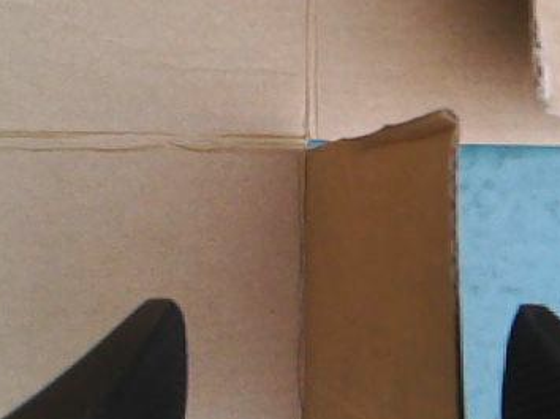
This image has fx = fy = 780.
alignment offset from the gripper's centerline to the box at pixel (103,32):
5.9 cm left, 3.3 cm up.
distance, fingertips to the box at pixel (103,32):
10.9 cm.
